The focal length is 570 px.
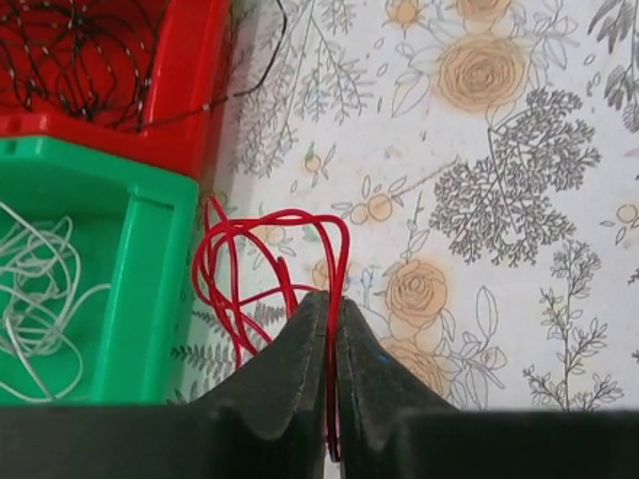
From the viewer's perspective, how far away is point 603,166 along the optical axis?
0.23 meters

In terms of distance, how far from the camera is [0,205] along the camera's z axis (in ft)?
0.86

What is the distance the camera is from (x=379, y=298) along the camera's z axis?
0.25 meters

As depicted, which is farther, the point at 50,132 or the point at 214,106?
the point at 214,106

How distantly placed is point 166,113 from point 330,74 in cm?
8.4

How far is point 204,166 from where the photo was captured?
29.8 cm

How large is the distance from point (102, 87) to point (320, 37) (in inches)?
5.20

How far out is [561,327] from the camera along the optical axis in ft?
0.72

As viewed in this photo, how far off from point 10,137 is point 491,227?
0.20 meters

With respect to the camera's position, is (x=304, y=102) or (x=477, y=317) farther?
(x=304, y=102)

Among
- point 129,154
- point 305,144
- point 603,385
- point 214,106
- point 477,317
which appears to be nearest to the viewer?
point 603,385

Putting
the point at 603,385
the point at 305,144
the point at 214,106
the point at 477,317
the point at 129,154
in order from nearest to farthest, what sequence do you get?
1. the point at 603,385
2. the point at 477,317
3. the point at 129,154
4. the point at 305,144
5. the point at 214,106

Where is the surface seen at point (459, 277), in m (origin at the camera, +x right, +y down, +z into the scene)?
(0.059, 0.016, 0.237)

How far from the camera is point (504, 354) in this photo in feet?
0.73

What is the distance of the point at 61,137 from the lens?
237 millimetres

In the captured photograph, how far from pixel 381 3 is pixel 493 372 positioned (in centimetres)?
18.9

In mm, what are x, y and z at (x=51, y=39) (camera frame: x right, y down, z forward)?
(-159, -119, 342)

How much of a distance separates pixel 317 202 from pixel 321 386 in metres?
0.18

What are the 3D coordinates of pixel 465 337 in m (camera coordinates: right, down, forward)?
(0.059, 0.040, 0.230)

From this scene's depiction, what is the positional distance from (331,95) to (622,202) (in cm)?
14.2

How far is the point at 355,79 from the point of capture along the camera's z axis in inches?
11.08

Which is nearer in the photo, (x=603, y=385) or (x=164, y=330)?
(x=603, y=385)

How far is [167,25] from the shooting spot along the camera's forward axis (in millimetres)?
271
